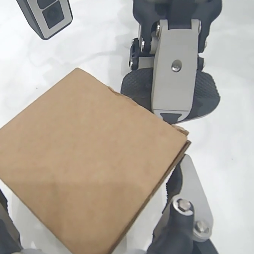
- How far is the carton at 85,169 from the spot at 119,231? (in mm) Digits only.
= 31
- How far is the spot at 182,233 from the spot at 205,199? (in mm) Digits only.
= 27
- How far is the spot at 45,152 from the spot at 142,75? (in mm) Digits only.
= 86
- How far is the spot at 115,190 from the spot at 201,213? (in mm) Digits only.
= 40
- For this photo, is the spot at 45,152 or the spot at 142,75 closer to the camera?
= spot at 45,152
